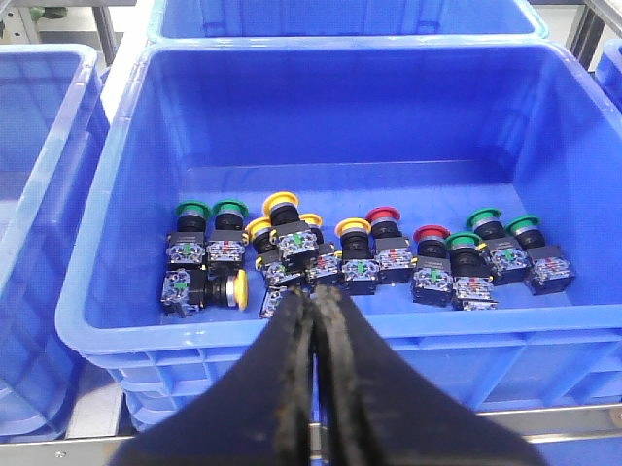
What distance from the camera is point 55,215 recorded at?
1.144ft

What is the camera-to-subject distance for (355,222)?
49.6 cm

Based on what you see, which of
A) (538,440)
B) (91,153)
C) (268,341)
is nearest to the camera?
(268,341)

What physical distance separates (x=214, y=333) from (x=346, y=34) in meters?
0.627

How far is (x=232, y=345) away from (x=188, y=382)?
0.074m

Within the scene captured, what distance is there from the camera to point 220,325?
0.274 meters

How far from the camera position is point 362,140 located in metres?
0.565

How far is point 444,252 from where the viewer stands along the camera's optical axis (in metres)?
0.477

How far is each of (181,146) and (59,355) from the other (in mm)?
257

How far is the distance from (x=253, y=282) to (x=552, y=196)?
1.050 ft

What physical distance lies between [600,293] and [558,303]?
44mm

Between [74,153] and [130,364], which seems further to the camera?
[74,153]

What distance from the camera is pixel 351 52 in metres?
0.479

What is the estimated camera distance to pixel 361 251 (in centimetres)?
47.4

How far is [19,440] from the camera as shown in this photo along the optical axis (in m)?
0.359

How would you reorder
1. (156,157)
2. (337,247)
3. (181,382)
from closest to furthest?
(181,382) < (156,157) < (337,247)

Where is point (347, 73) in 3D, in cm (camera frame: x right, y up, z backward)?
(3.7, 14.5, -49.6)

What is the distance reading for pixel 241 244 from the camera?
474mm

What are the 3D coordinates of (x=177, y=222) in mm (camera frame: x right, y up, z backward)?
(-143, -10, -511)

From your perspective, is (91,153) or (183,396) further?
(91,153)

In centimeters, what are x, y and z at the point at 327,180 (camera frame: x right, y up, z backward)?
(1.8, 4.0, -57.5)

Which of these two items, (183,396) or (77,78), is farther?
(77,78)

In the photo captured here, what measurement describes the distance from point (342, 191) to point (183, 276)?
0.700 feet
